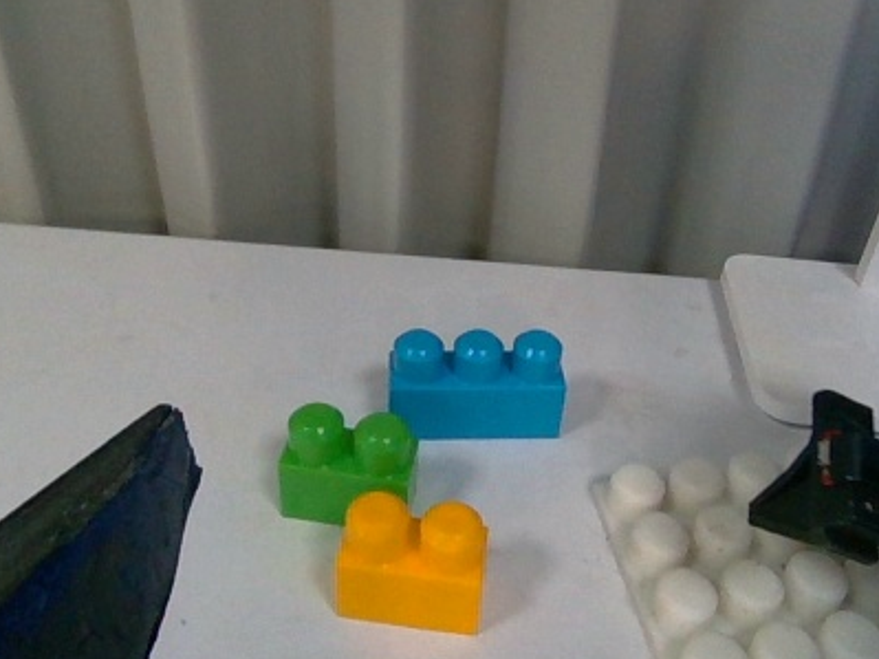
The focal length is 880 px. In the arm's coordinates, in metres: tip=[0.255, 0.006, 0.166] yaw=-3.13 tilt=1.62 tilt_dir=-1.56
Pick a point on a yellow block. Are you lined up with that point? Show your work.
Yellow block: at (408, 571)
Spot straight below the gripper: below the picture
Gap right in the picture ~ -0.026 m
Gap up in the picture ~ 0.193 m
Picture right, in the arm's axes = (cos(yaw), sin(yaw)) = (cos(-3.13), sin(-3.13)) = (-1.000, -0.012)
Picture up, in the arm's axes = (-sin(yaw), cos(yaw)) = (0.012, -1.000)
Move = gap right * picture right + gap up * picture up = -0.026 * (-1.000, -0.012) + 0.193 * (0.012, -1.000) = (0.028, -0.193) m
New position = tip + move = (0.255, 0.006) + (0.028, -0.193) = (0.283, -0.187) m
Length of the move = sqrt(0.028**2 + (-0.193)**2) = 0.195 m
Lined up (within 0.02 m)? 0.195 >= 0.02, so no
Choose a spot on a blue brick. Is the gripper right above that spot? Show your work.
Blue brick: at (476, 389)
Spot straight below the gripper: below the picture
Gap right in the picture ~ 0.005 m
Gap up in the picture ~ 0.312 m
Picture right, in the arm's axes = (cos(yaw), sin(yaw)) = (cos(-3.13), sin(-3.13)) = (-1.000, -0.012)
Picture up, in the arm's axes = (-sin(yaw), cos(yaw)) = (0.012, -1.000)
Move = gap right * picture right + gap up * picture up = 0.005 * (-1.000, -0.012) + 0.312 * (0.012, -1.000) = (-0.001, -0.312) m
New position = tip + move = (0.255, 0.006) + (-0.001, -0.312) = (0.254, -0.306) m
Length of the move = sqrt((-0.001)**2 + (-0.312)**2) = 0.312 m
Lined up (within 0.02 m)? 0.312 >= 0.02, so no
